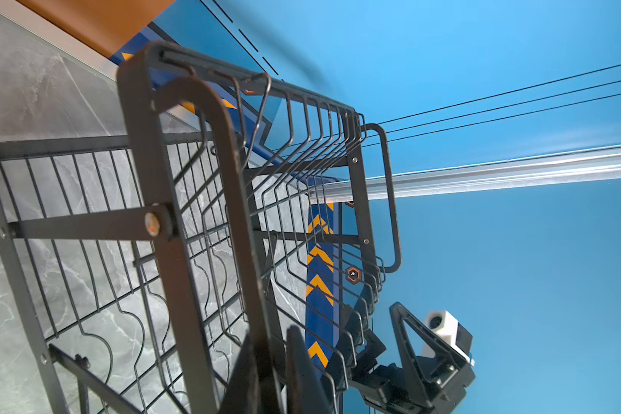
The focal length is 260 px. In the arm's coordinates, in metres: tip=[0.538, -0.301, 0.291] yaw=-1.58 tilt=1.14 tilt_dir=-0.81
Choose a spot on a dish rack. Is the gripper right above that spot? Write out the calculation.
Dish rack: at (177, 253)
Where the gripper would land: (33, 292)
Gap right in the image ≈ -0.030 m, after correcting for the viewing angle (in raw pixels, the point is right of the landing spot)
Gap up in the image ≈ 0.031 m
Image right, in the arm's axes = (cos(yaw), sin(yaw)) = (cos(-1.58), sin(-1.58)) = (-0.009, -1.000)
Image up, in the arm's axes = (-sin(yaw), cos(yaw)) = (1.000, -0.009)
Move = gap right × image right + gap up × image up = -0.030 × (-0.009, -1.000) + 0.031 × (1.000, -0.009) = (0.031, 0.030) m
New position = tip + move = (0.538, -0.301) + (0.031, 0.030) = (0.569, -0.271) m
Distance to move = √(0.031² + 0.030²) = 0.043 m
Lined up (within 0.02 m)? 0.043 ≥ 0.02, so no
